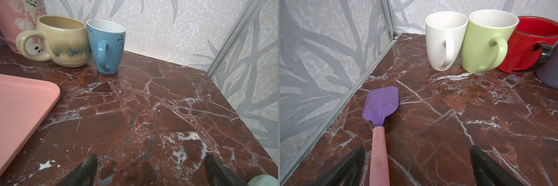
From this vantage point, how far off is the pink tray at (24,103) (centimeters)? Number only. 17.7
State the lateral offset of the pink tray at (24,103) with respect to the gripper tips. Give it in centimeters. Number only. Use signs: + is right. -20.2
